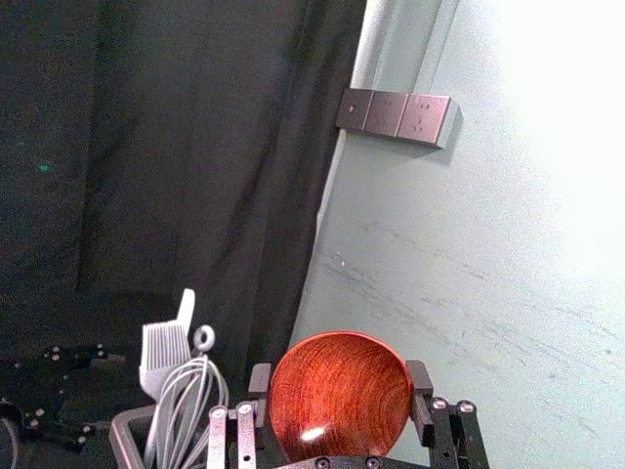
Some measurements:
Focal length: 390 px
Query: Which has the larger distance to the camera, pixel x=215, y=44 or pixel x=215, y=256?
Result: pixel x=215, y=256
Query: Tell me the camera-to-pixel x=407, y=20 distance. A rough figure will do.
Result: approximately 80 centimetres
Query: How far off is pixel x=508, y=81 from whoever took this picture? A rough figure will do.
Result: approximately 65 centimetres
